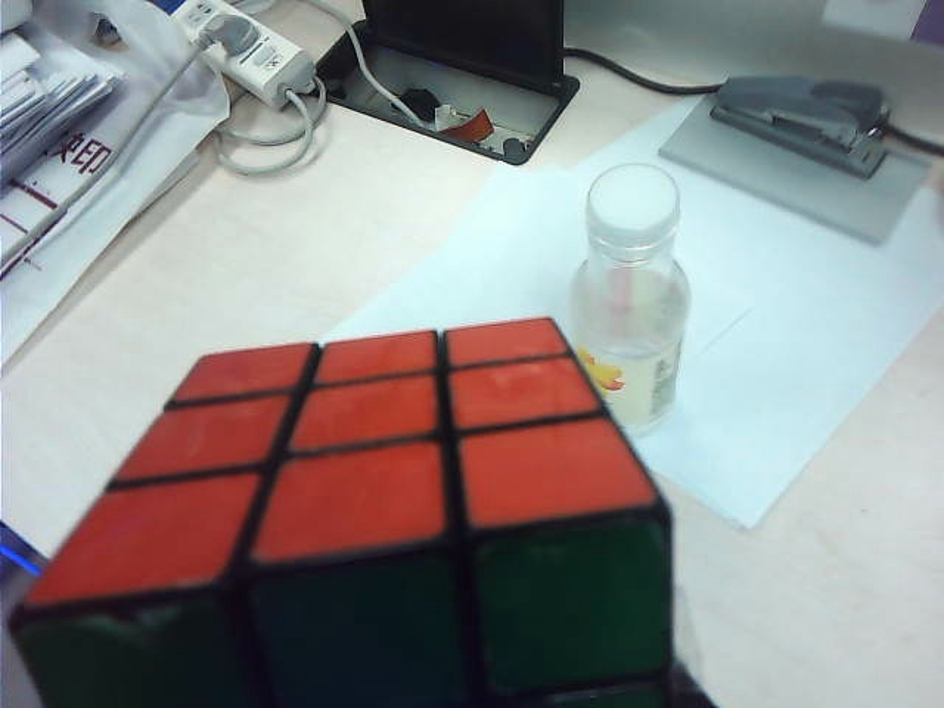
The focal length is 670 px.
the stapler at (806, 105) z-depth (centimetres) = 50.6
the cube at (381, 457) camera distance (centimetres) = 7.8
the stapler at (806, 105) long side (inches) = 4.9
